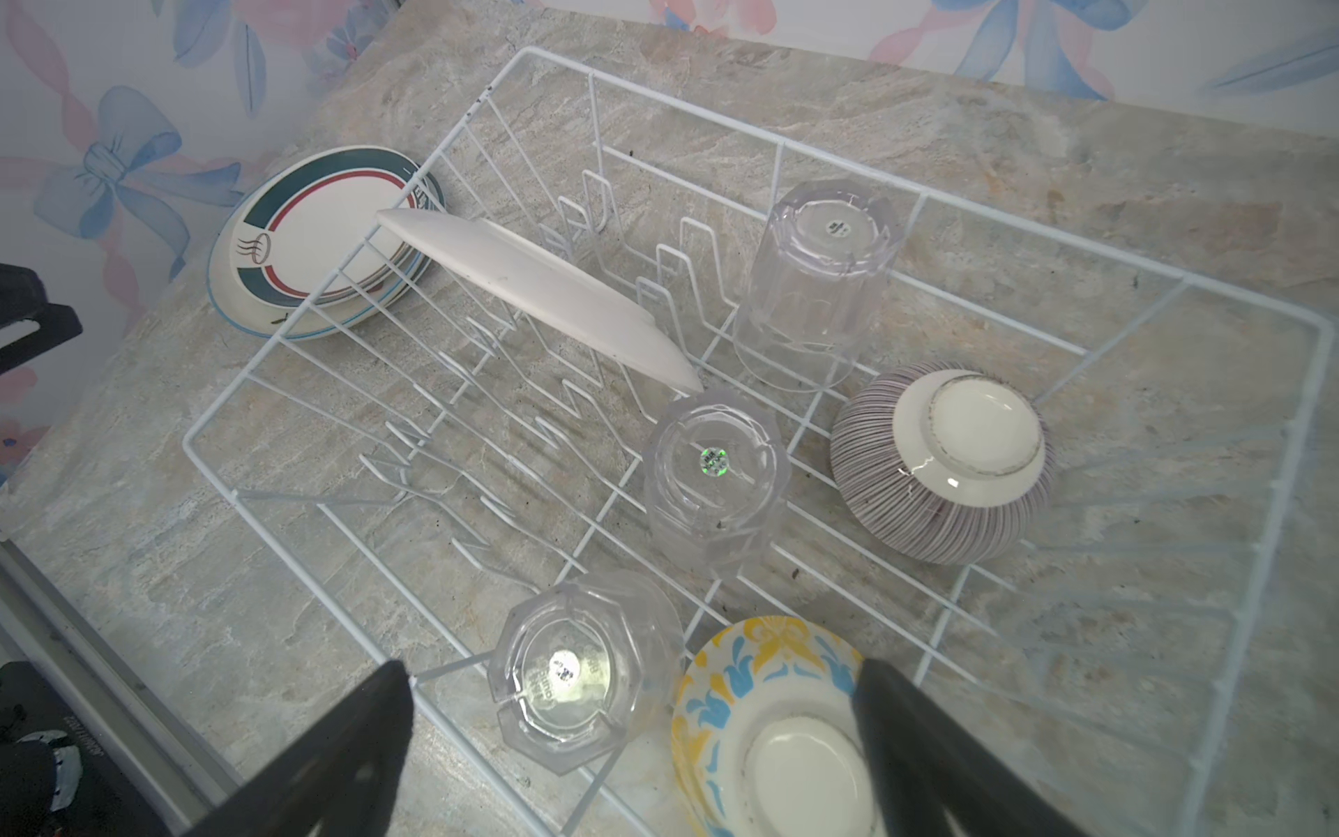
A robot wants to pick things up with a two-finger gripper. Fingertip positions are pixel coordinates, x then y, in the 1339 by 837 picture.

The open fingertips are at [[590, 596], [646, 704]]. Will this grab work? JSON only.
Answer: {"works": false, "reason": "too_narrow"}

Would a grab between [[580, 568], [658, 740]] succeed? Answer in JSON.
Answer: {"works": true}

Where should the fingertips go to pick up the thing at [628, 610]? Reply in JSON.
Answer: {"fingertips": [[569, 565], [617, 775]]}

